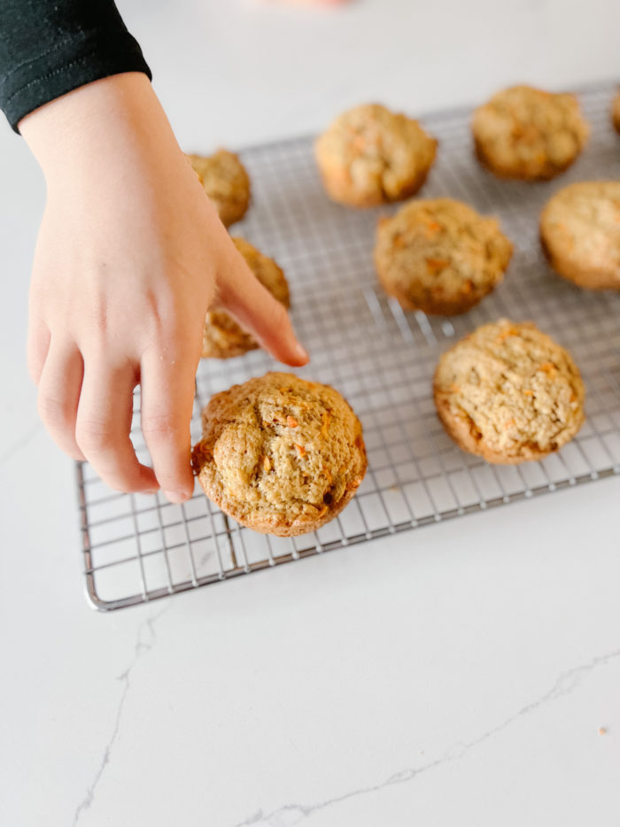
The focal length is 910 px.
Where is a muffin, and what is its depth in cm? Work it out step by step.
Position in the image: (279, 454)
Edges: (199, 442), (364, 467)
Span in the image = √((364 - 199)² + (467 - 442)²) = 167 px
True span ≈ 6.8 cm
Depth = focal length · true span / span in the image = 910 · 6.8 / 167 = 37.1 cm
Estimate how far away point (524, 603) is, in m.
0.411
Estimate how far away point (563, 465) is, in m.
0.444
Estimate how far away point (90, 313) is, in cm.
34.3
